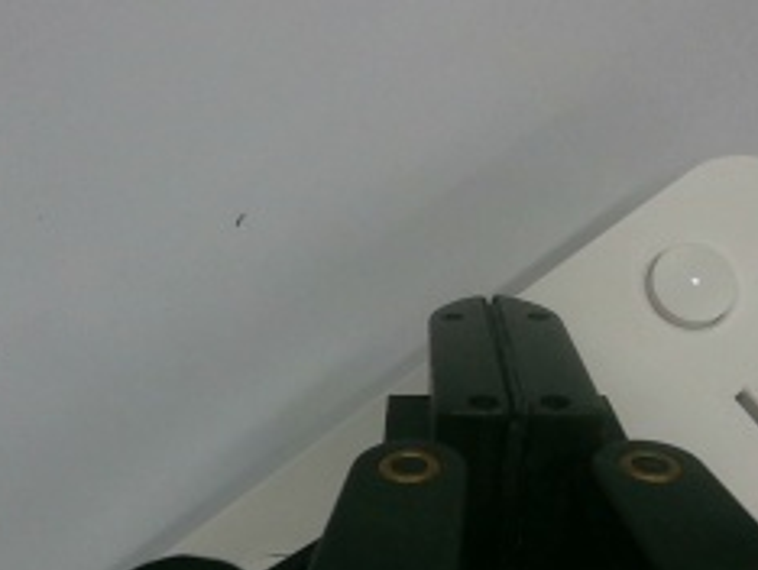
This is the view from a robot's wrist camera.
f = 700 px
The round button is roughly fifteen millimetres across.
The photo places the round button at a depth of one hundred seventeen millimetres.
